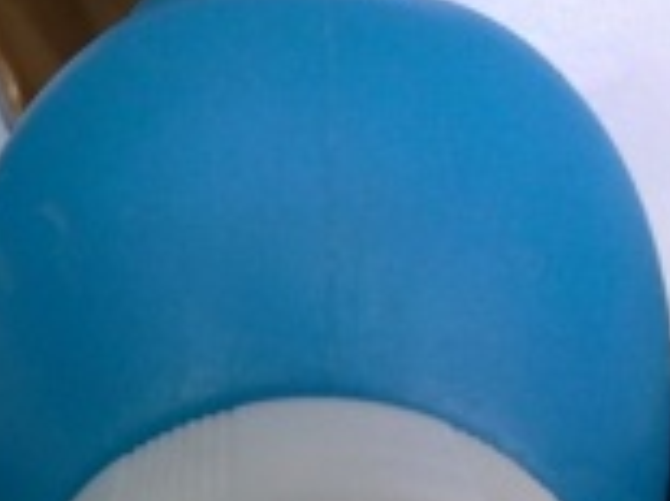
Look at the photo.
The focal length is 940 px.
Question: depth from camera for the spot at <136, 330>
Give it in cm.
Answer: roughly 6.9 centimetres

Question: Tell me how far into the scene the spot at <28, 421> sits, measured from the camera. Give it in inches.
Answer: roughly 2.8 inches

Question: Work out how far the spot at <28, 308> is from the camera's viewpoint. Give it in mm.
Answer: roughly 72 millimetres

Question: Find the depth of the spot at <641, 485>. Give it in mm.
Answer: roughly 82 millimetres

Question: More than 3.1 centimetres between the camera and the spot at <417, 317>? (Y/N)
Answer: Y

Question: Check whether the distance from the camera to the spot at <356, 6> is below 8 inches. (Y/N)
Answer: Y

